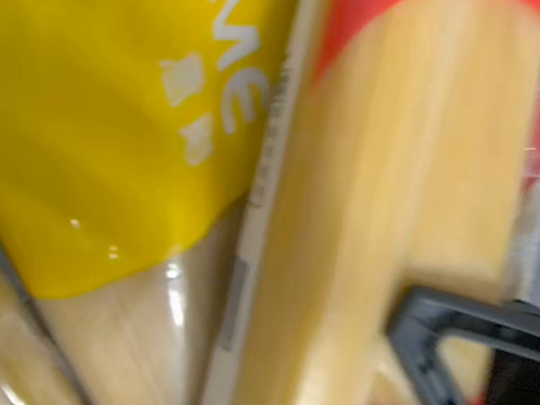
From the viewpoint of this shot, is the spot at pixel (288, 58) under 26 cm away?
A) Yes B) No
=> A
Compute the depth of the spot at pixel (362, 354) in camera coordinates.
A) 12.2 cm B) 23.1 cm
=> A
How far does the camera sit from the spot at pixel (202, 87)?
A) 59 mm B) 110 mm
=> B
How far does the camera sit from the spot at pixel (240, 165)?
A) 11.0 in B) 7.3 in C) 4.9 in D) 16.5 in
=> C
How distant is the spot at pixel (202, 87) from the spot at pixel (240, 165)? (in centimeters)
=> 2.1 cm
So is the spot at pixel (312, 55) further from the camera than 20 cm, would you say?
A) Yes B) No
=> B
